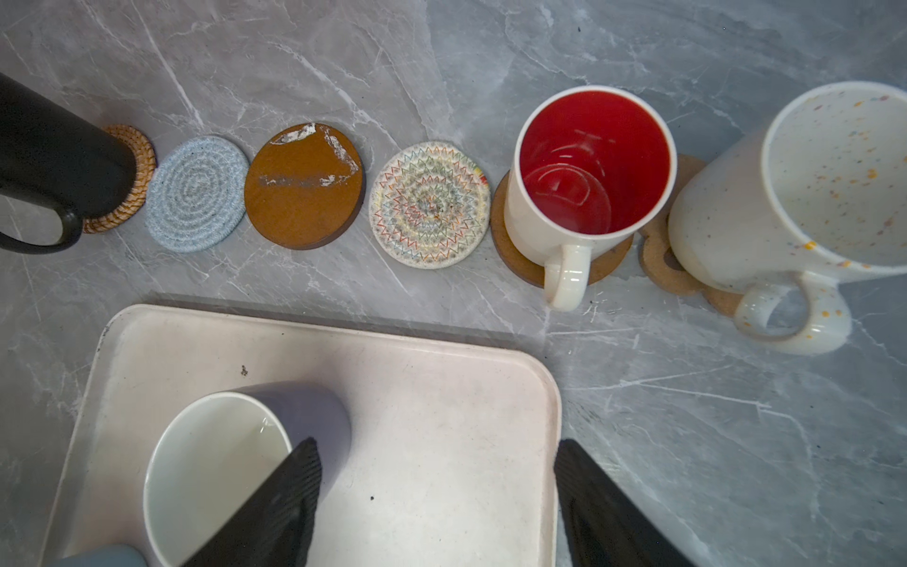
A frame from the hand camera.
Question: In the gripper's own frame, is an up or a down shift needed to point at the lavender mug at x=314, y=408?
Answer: Move down.

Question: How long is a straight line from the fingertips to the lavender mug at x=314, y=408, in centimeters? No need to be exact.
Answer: 14 cm, roughly.

